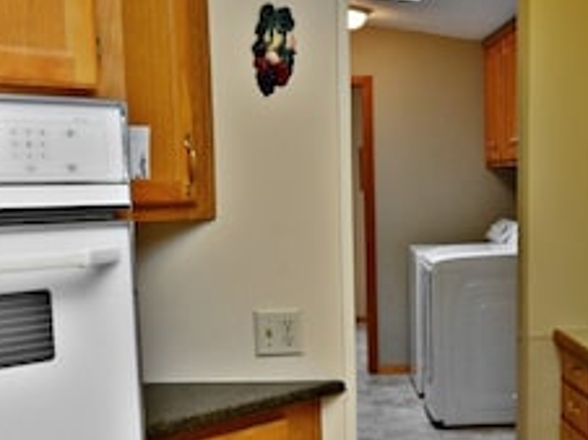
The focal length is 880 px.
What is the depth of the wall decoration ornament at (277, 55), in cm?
204.3
